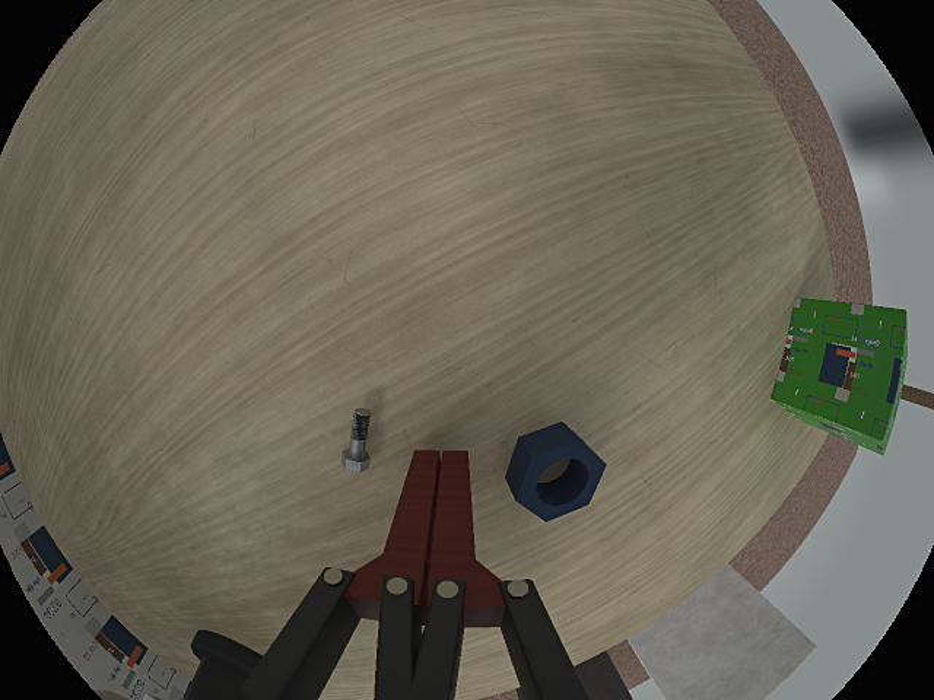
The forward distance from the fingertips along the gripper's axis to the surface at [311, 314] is 1.0 cm.
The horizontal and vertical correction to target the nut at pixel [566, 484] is 4.9 cm to the right and 1.4 cm down.
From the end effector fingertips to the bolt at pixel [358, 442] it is 3.1 cm.
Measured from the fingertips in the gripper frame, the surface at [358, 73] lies 3.4 cm to the left, 15.1 cm up and 2.9 cm forward.
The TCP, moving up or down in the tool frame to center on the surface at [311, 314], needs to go 5.4 cm up.
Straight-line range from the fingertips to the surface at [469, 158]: 11.1 cm.
